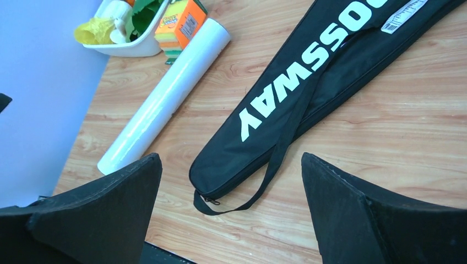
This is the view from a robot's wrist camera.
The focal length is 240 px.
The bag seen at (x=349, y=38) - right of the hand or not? yep
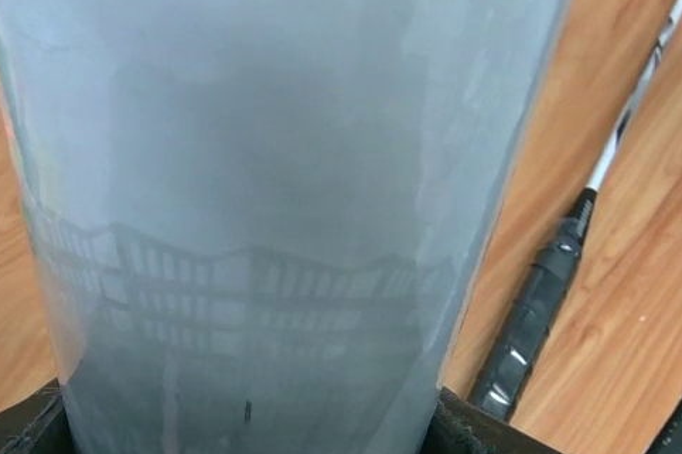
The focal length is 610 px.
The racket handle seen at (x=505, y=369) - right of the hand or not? yep
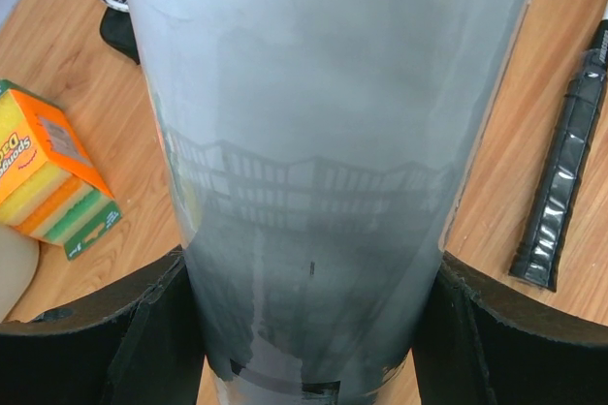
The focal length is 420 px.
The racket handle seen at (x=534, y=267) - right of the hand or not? yep
